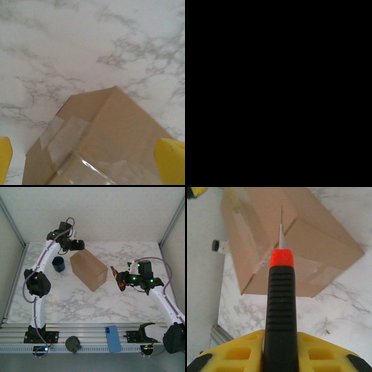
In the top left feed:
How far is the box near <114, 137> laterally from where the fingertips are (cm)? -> Right 2.8 centimetres.
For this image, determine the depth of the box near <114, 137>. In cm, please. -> Around 14.1 centimetres.
